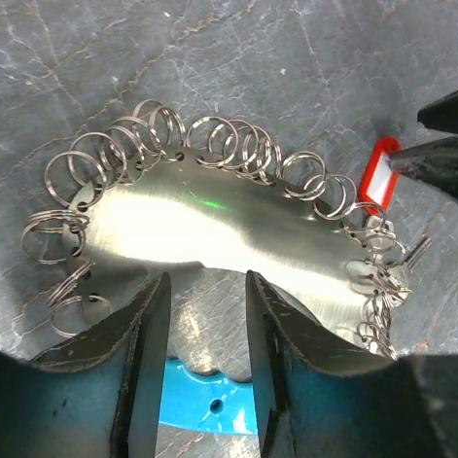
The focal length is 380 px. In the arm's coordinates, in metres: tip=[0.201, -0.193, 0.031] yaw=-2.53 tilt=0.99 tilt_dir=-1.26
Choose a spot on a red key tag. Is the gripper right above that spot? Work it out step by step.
Red key tag: pixel (377, 185)
Spot straight below the gripper: (187, 278)
Offset right in the image ≈ 0.114 m
Offset up in the image ≈ 0.049 m
Image right, in the arm's axes = (cos(yaw), sin(yaw)) = (cos(-2.53), sin(-2.53)) = (-0.819, -0.574)
Image up, in the arm's axes = (-sin(yaw), cos(yaw)) = (0.574, -0.819)
Move = offset right × image right + offset up × image up = 0.114 × (-0.819, -0.574) + 0.049 × (0.574, -0.819) = (-0.065, -0.106) m
Target = tip + move = (0.201, -0.193) + (-0.065, -0.106) = (0.136, -0.299) m
Distance to move = √((-0.065)² + (-0.106)²) = 0.124 m
Lined up (within 0.02 m)? 0.124 ≥ 0.02, so no
